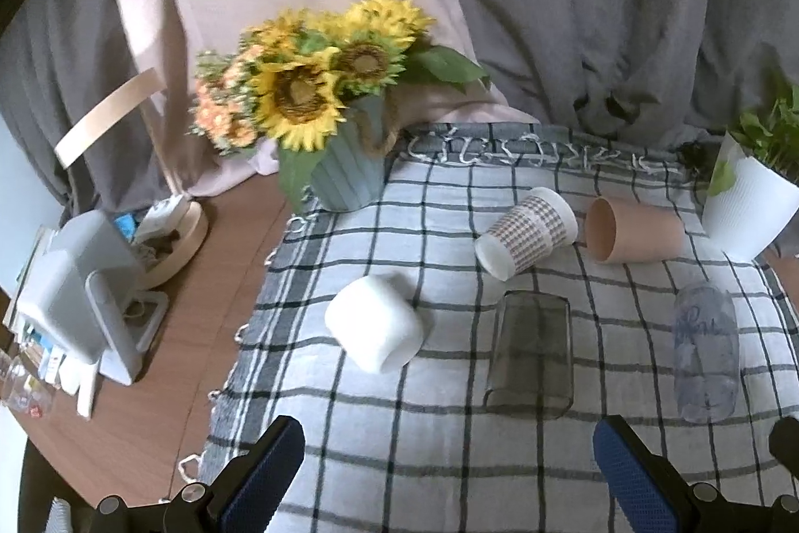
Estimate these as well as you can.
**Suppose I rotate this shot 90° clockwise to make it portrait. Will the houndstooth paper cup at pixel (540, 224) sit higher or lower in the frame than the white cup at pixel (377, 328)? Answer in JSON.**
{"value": "lower"}

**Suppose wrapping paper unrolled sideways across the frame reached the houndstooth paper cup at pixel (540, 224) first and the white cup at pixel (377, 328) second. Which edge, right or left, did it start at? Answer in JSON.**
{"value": "right"}

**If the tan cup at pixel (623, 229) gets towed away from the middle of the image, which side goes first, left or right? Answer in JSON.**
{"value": "right"}

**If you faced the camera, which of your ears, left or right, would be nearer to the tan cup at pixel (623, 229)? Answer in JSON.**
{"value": "left"}

